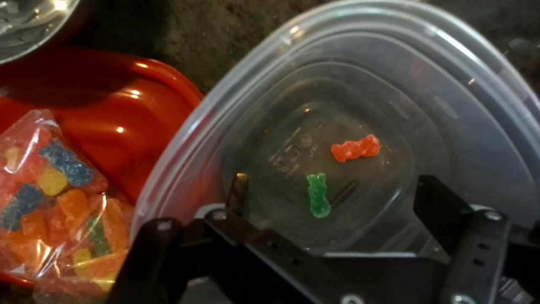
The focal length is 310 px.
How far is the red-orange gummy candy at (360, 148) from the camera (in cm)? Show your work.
Real size ≈ 3.0 cm
Edge pixels: (333, 156), (380, 143)
Apparent size = sqrt((380 - 333)^2 + (156 - 143)^2) = 49 px
Depth = focal length * real size / apparent size = 310 * 3.0 / 49 = 19.0 cm
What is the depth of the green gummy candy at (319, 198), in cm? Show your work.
Real size ≈ 3.0 cm
Edge pixels: (316, 174), (322, 217)
Apparent size = sqrt((322 - 316)^2 + (217 - 174)^2) = 43 px
Depth = focal length * real size / apparent size = 310 * 3.0 / 43 = 21.6 cm
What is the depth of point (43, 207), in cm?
16.7
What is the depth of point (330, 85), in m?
0.184
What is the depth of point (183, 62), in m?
0.182
